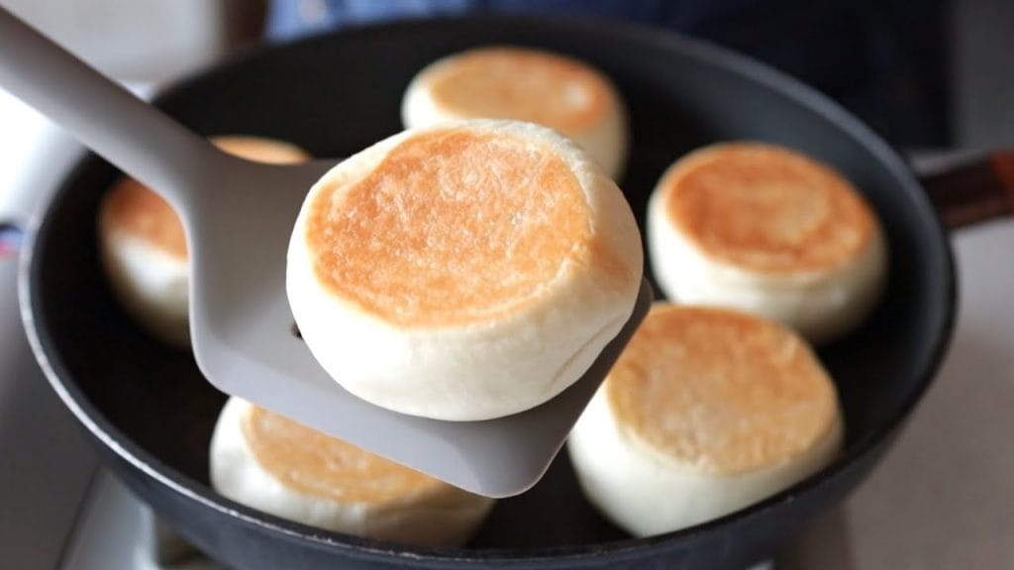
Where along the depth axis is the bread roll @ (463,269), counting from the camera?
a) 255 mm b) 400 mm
b
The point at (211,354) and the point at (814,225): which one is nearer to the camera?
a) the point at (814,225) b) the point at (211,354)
b
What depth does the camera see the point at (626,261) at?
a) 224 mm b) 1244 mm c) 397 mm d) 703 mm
c
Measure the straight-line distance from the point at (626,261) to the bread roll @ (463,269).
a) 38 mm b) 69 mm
a
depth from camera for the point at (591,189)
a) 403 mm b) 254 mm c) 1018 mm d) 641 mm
a
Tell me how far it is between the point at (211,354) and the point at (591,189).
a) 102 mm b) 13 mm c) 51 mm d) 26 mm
a
